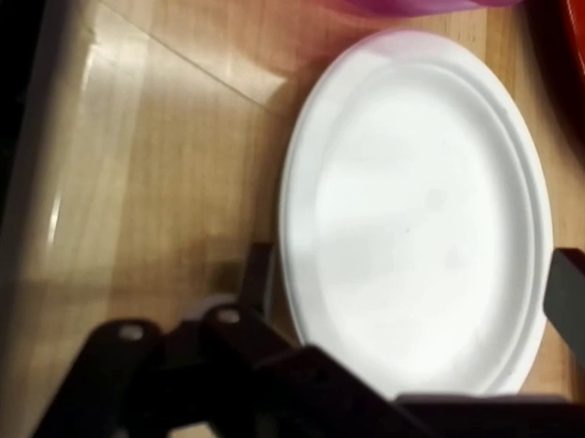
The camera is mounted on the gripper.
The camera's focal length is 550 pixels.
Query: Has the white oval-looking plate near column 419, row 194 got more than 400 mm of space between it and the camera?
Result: no
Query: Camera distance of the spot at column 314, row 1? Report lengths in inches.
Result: 7.4
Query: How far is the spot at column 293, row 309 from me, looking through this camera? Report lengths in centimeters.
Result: 16.0
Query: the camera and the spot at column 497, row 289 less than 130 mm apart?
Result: no
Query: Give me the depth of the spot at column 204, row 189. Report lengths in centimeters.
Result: 15.8
